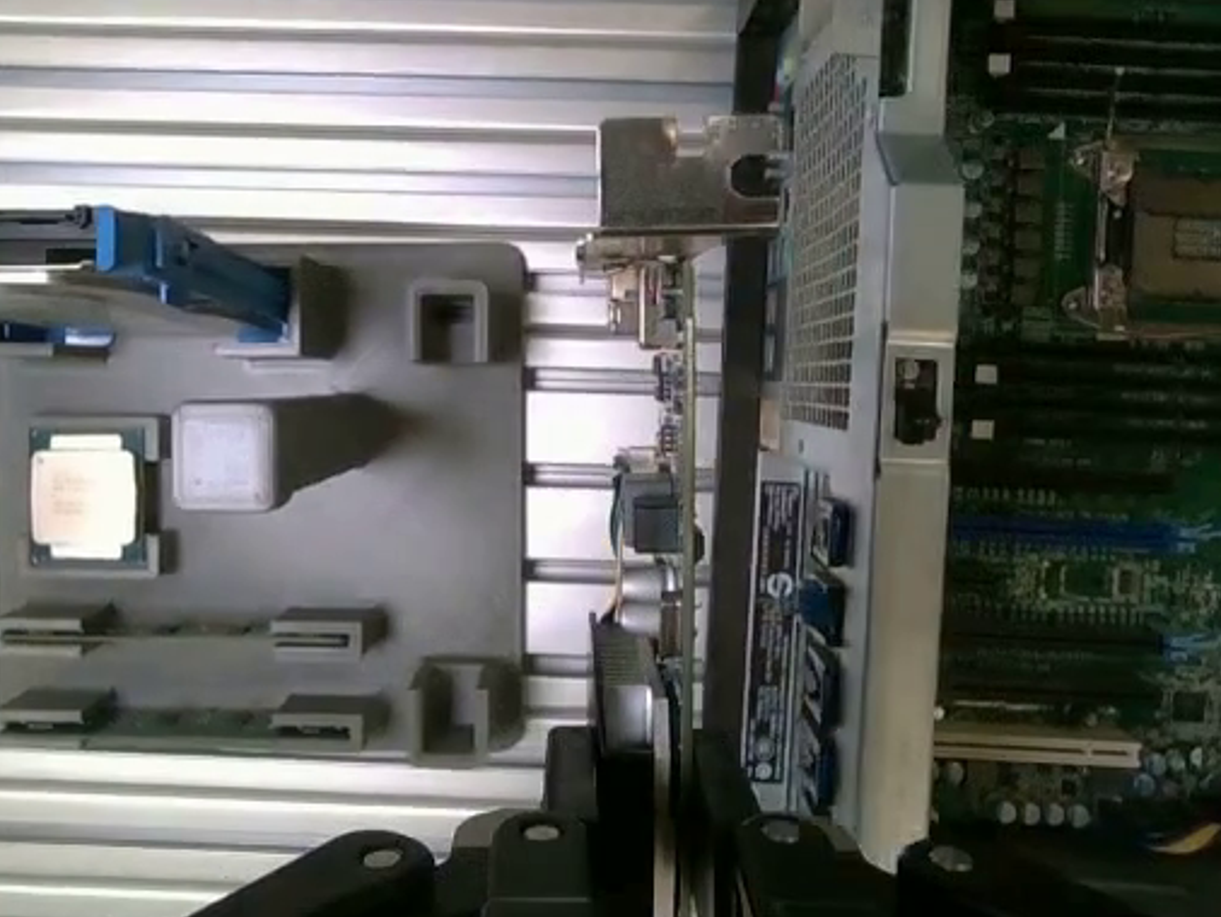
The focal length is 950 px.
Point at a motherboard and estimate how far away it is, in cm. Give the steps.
Pixel: (1142, 580)
Opposite edges: (1136, 1), (1136, 816)
Span in pixels = 816 − 1 = 815 px
Real span ≈ 31.0 cm
Distance from the camera = focal length × real span ÷ span in pixels = 950 × 31.0 ÷ 815 = 36.1 cm
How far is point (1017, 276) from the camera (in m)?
0.357
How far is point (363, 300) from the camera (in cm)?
37.9
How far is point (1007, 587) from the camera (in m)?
0.363
